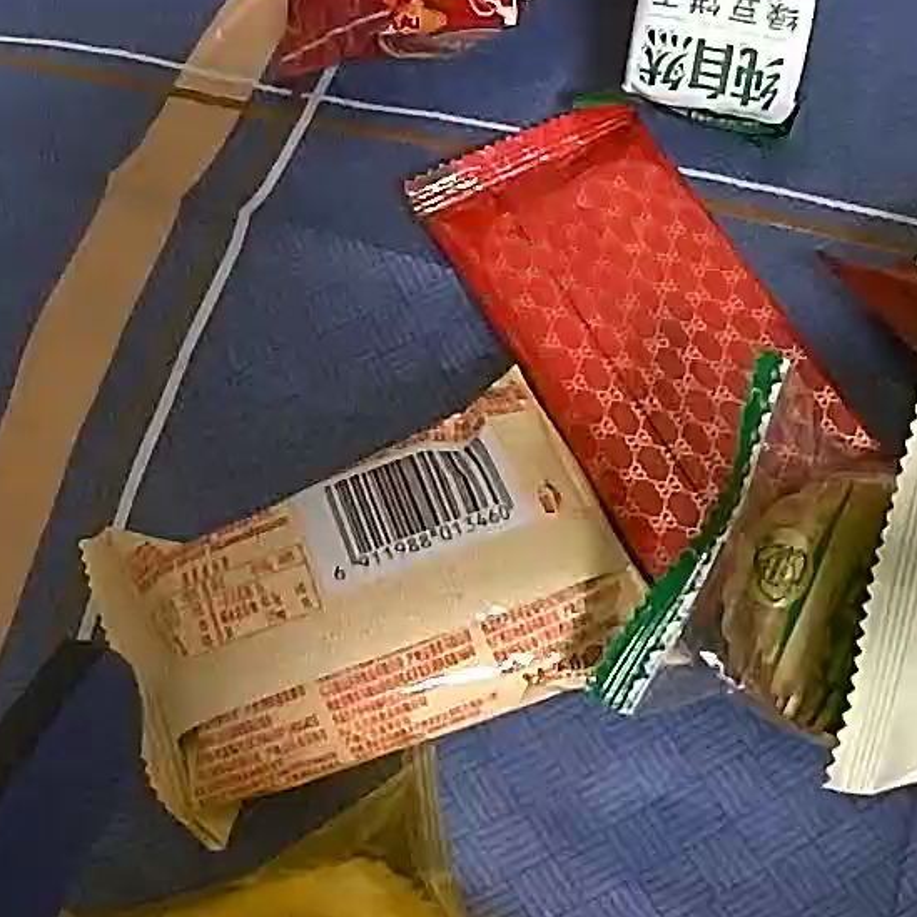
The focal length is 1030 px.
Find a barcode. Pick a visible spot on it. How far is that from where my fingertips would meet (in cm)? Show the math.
Where the fingertips would meet: at (567, 622), depth ≈ 13.1 cm
Barcode: at (428, 495), depth ≈ 18.1 cm
Forward = object depth - fingertip depth = 18.1 - 13.1 = 5.0 cm
Right of the fingertips ≈ -2.5 cm
Down from the fingertips ≈ -1.0 cm
Straight-line distance = sqrt(forward^2 + right^2 + down^2) = sqrt(5.0^2 + (-2.5)^2 + (-1.0)^2) = 5.7 cm
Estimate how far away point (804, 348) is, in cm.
21.2
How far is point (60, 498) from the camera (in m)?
0.22
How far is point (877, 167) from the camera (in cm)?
24.0
